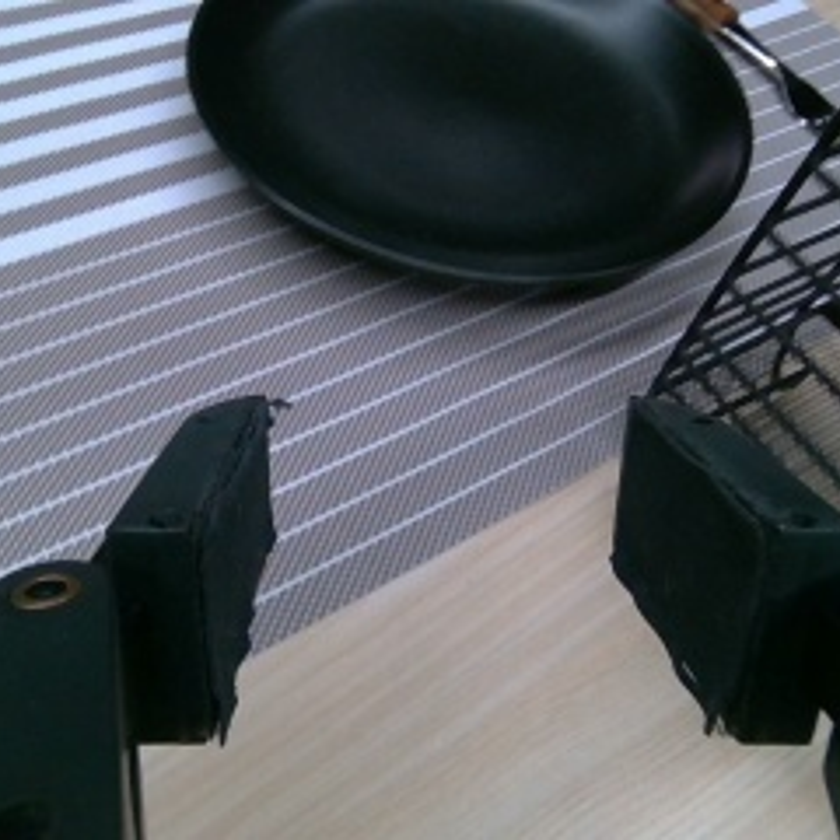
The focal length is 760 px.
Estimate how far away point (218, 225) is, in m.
0.264
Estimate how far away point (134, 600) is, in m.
0.075
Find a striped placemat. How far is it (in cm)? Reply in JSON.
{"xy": [78, 292], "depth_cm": 24.3}
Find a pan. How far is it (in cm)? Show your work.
Position in the image: (502, 141)
Edges: (215, 143), (750, 143)
Size in pixels = 750 - 215 = 535 px
Physical size ≈ 19.2 cm
Distance from the camera = focal length * physical size / size in pixels = 760 * 19.2 / 535 = 27.3 cm
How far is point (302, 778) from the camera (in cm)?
17.8
